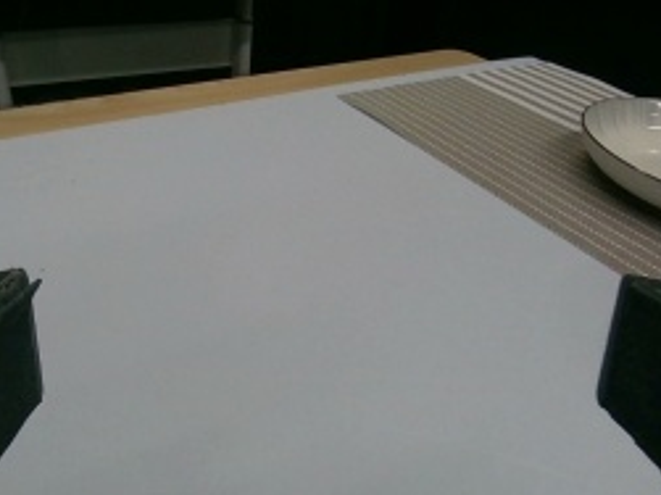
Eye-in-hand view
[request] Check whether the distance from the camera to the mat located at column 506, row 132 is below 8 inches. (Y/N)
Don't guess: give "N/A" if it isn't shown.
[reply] N.
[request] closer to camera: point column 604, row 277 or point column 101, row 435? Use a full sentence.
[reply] Comparing point column 604, row 277 and point column 101, row 435, the smaller distance from the camera belongs to point column 101, row 435.
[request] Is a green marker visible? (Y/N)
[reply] N.
